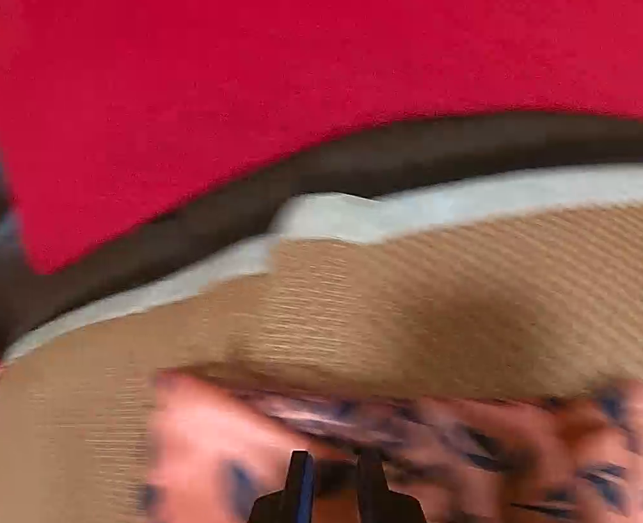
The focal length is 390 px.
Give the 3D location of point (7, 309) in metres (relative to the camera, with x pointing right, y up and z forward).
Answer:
(-0.434, -0.035, 0.420)

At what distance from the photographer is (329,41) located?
22.6 centimetres

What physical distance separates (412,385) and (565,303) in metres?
0.085

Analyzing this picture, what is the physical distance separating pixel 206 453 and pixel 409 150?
209 millimetres

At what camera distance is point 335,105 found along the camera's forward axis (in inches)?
9.48

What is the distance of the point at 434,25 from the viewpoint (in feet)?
0.673

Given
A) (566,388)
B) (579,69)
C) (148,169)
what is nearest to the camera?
(566,388)

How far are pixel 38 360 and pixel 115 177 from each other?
21.3cm

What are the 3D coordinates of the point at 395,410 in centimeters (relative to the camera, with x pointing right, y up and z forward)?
(2.9, -5.8, 14.6)

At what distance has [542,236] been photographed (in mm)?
190

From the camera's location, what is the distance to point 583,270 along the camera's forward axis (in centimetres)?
16.8

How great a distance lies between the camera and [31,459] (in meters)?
0.251

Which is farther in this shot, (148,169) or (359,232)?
(148,169)

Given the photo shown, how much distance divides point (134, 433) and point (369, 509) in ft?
0.657

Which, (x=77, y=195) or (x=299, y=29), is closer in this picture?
(x=299, y=29)

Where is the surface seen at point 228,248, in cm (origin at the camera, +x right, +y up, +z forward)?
(-7.6, 1.3, 31.9)

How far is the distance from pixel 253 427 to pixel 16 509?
30.0cm

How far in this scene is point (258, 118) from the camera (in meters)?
0.256

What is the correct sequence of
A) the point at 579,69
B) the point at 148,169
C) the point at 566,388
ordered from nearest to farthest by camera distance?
the point at 566,388 → the point at 579,69 → the point at 148,169

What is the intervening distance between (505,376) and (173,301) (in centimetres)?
24.3

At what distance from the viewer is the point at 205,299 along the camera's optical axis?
0.266m

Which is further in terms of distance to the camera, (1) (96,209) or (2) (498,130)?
(1) (96,209)

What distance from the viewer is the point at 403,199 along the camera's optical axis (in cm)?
24.4
